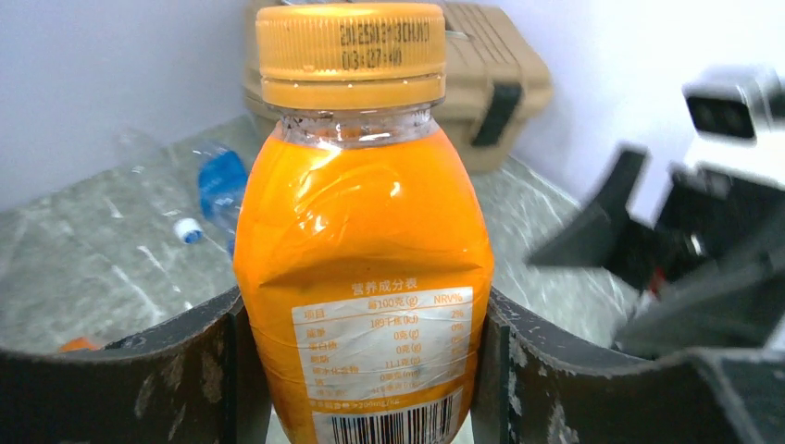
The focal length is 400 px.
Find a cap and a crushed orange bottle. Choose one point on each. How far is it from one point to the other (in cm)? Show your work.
Cap: pixel (353, 55), depth ≈ 7.2 cm
Crushed orange bottle: pixel (364, 258), depth ≈ 7.8 cm
Gap in the image plane ≈ 3.7 cm
Depth gap = 7.8 - 7.2 = 0.6 cm
Total distance = sqrt(gap in the image plane^2 + depth gap^2) = sqrt(3.7^2 + 0.6^2) = 3.7 cm
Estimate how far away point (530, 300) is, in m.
0.589
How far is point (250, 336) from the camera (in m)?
0.103
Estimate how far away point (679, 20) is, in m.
0.541
